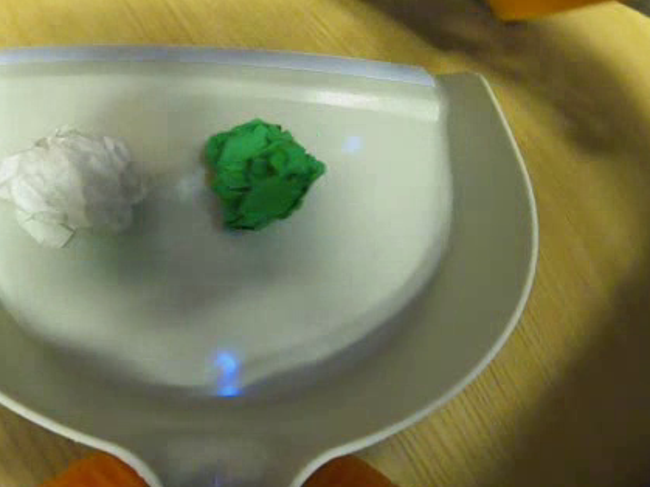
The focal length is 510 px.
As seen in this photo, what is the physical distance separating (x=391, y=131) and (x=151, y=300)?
0.377 feet

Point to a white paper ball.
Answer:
[67, 185]

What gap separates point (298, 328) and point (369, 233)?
4.6 cm

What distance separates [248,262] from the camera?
0.533 feet

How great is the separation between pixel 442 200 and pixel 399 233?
25 mm

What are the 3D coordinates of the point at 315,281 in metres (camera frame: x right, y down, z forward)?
(-0.003, 0.015, 0.167)

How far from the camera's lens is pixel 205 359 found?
5.91 inches

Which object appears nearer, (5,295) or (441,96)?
(5,295)

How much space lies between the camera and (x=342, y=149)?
0.590 feet

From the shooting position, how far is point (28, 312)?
13.5cm

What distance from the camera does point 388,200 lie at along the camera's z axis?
0.594 ft

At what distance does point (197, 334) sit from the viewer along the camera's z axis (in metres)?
0.152

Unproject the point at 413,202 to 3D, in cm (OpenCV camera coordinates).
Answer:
(3.4, -1.7, 18.4)

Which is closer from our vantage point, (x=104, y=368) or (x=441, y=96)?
(x=104, y=368)

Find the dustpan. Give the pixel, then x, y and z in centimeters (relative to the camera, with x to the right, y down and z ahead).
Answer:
(217, 286), at (-3.5, 1.6, 15.8)

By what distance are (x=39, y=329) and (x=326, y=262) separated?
0.100 m

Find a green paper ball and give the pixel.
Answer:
(261,172)

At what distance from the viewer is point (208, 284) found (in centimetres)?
15.7

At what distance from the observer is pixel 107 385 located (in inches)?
5.29
